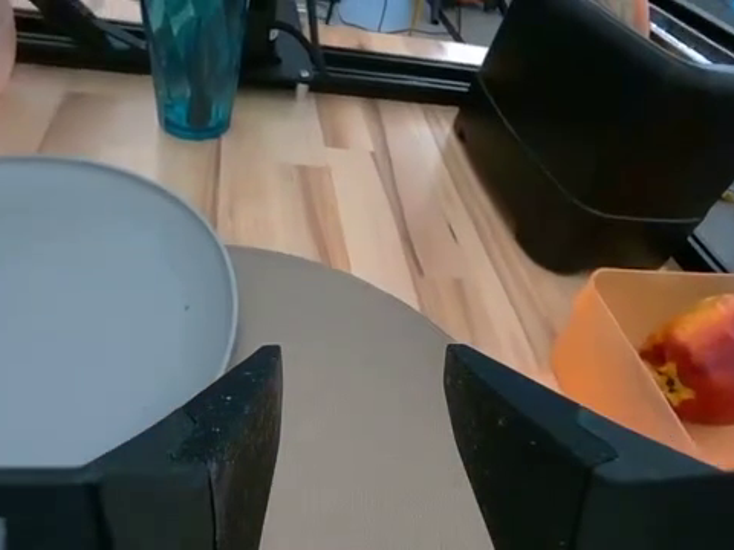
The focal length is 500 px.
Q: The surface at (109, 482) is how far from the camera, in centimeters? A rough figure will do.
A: 3 centimeters
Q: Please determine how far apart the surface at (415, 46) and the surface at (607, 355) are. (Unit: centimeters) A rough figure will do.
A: 49 centimeters
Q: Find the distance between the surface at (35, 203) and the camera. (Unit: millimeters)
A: 308 millimeters
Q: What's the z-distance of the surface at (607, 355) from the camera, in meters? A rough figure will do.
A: 0.28 meters
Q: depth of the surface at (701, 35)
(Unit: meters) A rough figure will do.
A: 0.37 meters
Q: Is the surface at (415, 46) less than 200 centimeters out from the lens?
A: yes
